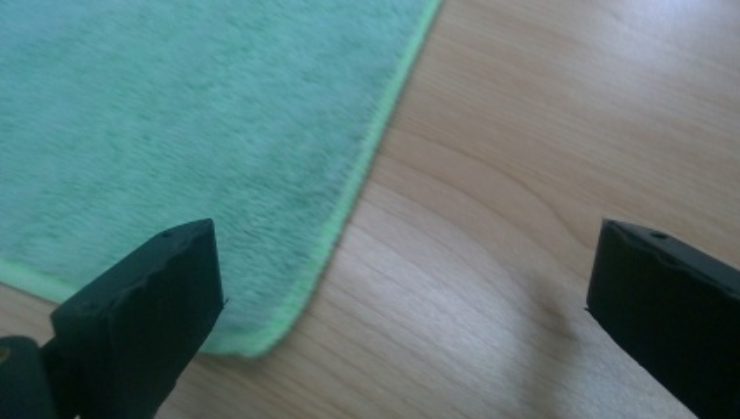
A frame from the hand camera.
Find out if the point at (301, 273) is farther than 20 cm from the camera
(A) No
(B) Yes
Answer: A
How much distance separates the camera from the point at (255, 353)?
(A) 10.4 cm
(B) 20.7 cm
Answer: A
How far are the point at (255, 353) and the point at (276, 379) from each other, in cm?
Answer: 0.9 cm
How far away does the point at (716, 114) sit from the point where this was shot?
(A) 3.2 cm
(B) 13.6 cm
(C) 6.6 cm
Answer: B
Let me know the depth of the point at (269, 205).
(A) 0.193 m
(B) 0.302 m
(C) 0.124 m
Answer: C
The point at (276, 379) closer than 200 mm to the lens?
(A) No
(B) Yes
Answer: B
